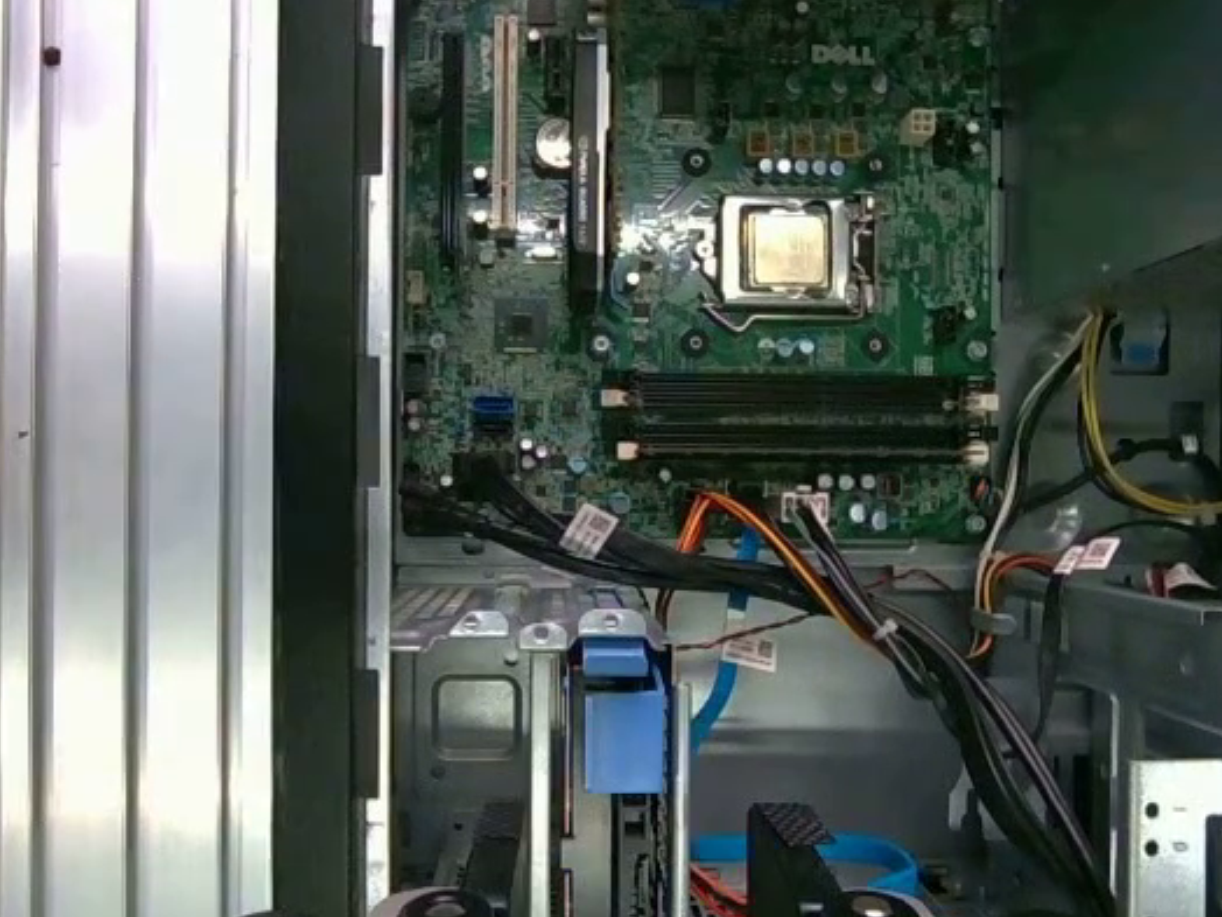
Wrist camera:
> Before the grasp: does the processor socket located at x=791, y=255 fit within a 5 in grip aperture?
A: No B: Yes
B
